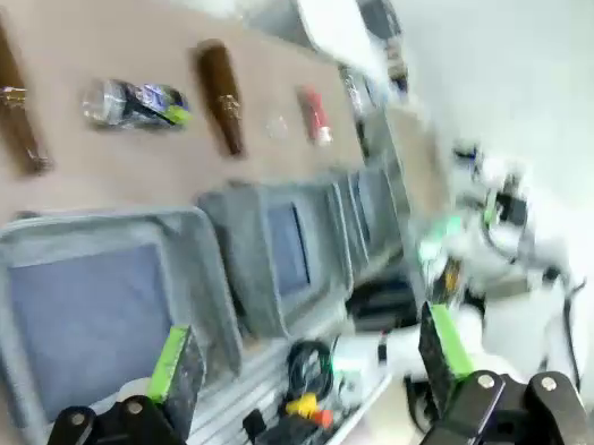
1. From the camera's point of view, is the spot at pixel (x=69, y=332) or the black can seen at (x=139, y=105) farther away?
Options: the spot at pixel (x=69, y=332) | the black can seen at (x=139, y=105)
the black can seen at (x=139, y=105)
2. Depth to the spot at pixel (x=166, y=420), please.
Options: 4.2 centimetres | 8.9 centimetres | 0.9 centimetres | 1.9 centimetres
8.9 centimetres
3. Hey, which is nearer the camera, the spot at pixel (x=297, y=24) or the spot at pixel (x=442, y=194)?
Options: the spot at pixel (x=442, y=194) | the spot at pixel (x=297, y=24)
the spot at pixel (x=297, y=24)
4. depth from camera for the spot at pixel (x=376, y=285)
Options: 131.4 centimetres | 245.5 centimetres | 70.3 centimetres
245.5 centimetres
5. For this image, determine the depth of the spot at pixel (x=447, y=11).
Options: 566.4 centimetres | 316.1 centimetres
316.1 centimetres
